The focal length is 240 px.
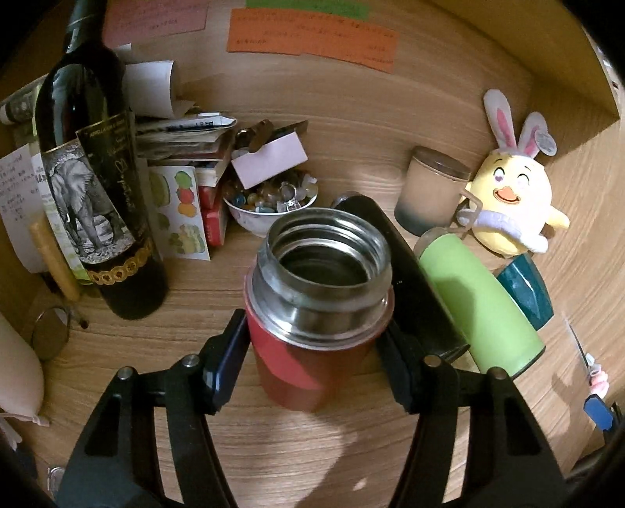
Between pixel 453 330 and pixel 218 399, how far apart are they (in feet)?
0.485

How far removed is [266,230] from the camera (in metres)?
0.254

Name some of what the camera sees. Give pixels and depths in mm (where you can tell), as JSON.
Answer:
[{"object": "beige mug", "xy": [430, 188], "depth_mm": 277}, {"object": "dark wine bottle", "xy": [98, 188]}, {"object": "red steel cup", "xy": [309, 352], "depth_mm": 75}]

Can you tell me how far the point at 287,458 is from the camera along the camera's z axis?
11.4cm

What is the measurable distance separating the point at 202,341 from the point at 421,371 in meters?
0.167

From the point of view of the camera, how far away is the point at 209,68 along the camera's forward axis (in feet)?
0.661

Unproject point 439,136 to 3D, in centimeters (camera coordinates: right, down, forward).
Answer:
(20.3, -18.6, 31.0)

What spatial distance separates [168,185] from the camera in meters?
0.180

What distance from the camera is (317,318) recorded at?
0.232 feet

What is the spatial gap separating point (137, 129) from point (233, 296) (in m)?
0.176

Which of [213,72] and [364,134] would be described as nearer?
[213,72]

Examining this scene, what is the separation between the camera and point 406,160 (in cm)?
33.4

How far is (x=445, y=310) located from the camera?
0.503 feet

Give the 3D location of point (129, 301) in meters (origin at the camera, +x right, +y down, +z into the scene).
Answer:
(-0.153, 0.040, 0.156)

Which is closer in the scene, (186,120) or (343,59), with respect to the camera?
(186,120)

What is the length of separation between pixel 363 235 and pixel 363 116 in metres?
0.263

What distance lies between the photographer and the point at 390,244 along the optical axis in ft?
0.669
